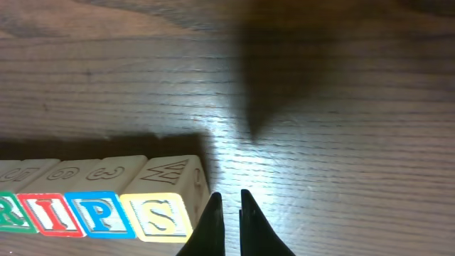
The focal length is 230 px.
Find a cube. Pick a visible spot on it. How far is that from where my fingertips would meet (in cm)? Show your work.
Where the fingertips would meet: pixel (224, 211), depth ≈ 9.5 cm
Cube: pixel (165, 195), depth ≈ 9.8 cm
Ahead = object depth − fingertip depth = 9.8 − 9.5 = 0.3 cm
Right of the fingertips ≈ -2.5 cm
Down from the fingertips ≈ -0.6 cm
Distance = √(ahead² + right² + down²) = √(0.3² + (-2.5)² + (-0.6)²) = 2.6 cm
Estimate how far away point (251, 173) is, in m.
0.12
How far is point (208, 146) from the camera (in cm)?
11.9
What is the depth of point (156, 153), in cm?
12.7
